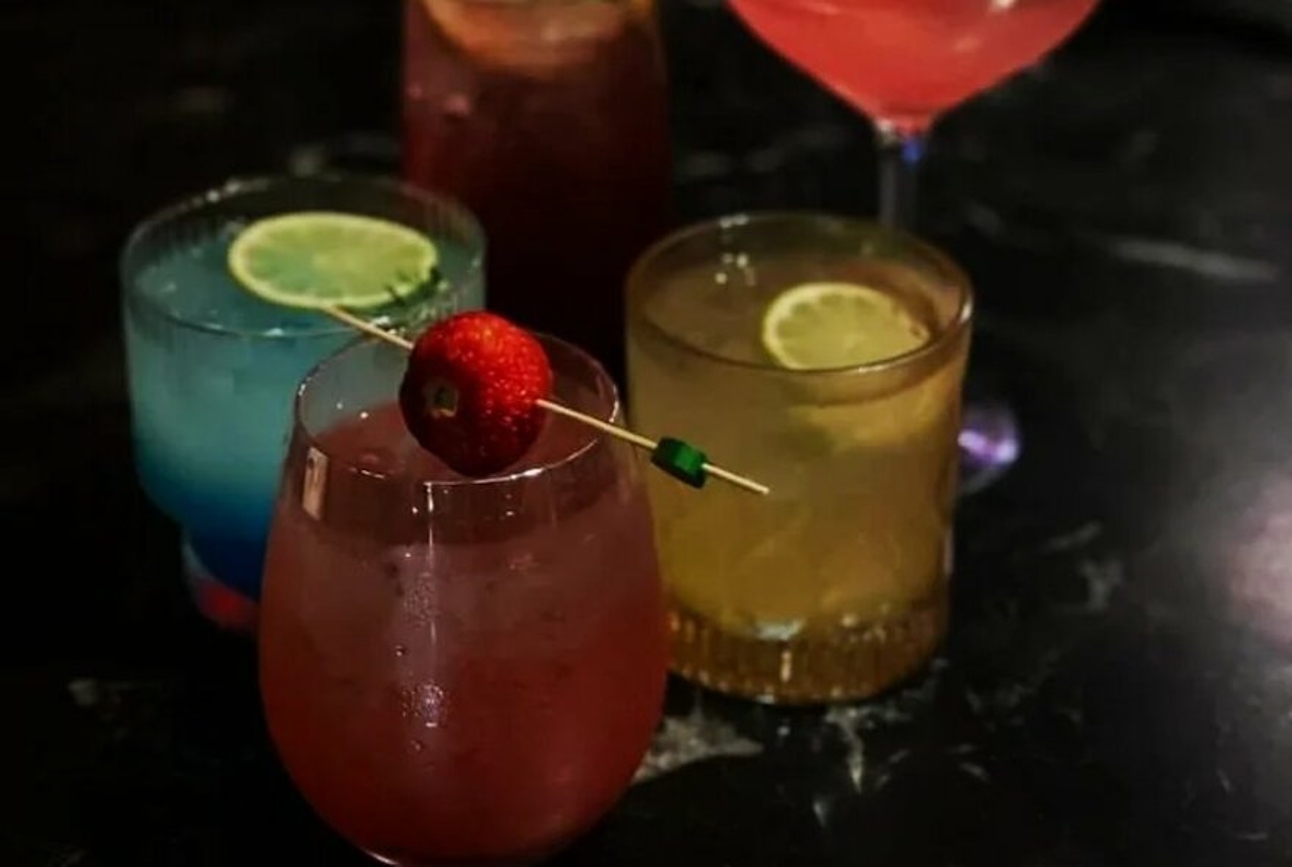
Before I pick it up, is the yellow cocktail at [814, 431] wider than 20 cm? No
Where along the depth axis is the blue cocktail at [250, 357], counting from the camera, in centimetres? 80.3 cm
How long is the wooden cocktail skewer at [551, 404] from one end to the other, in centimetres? 10.6 cm
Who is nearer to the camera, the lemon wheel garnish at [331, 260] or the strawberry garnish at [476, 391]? The strawberry garnish
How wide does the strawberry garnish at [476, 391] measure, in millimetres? 35 mm
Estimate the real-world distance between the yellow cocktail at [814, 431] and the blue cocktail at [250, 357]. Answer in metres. 0.134 m
